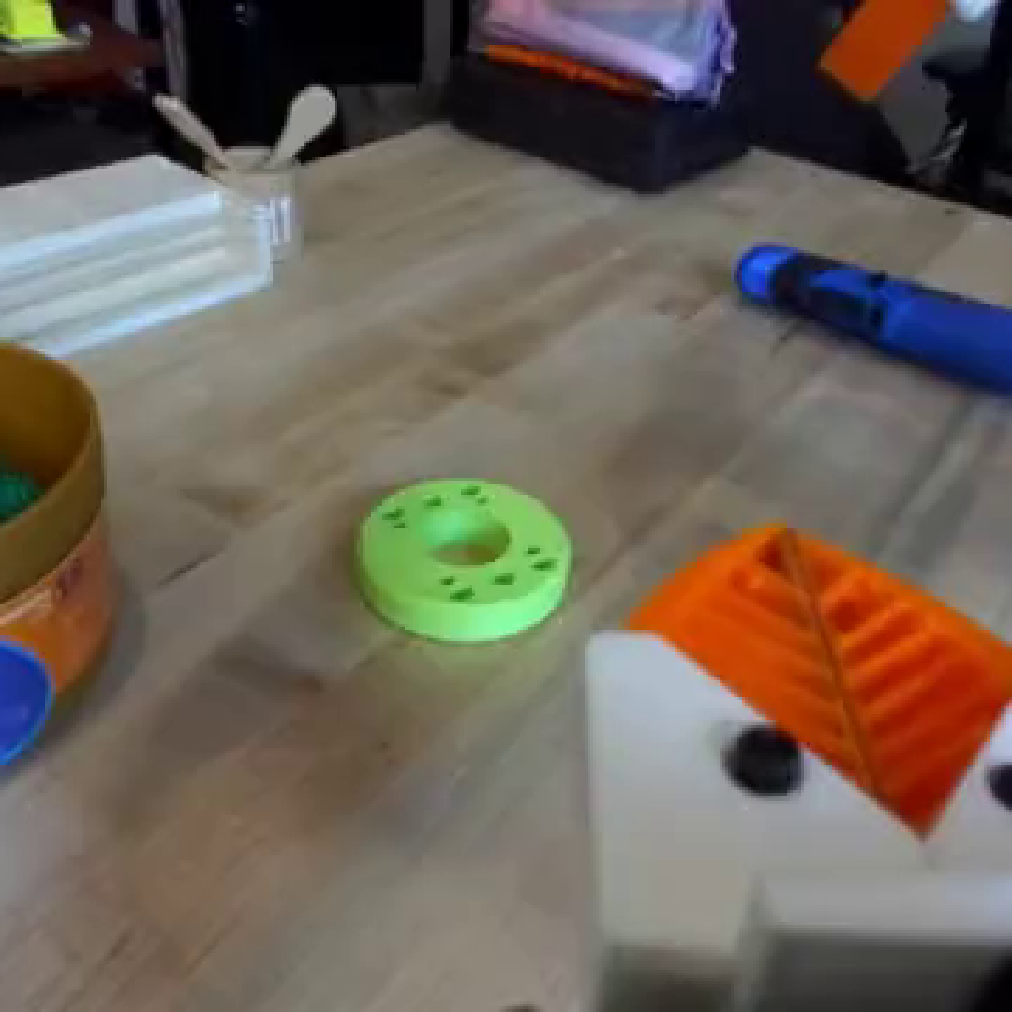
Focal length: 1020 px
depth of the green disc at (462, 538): 0.438 m
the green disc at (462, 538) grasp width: 0.085 m
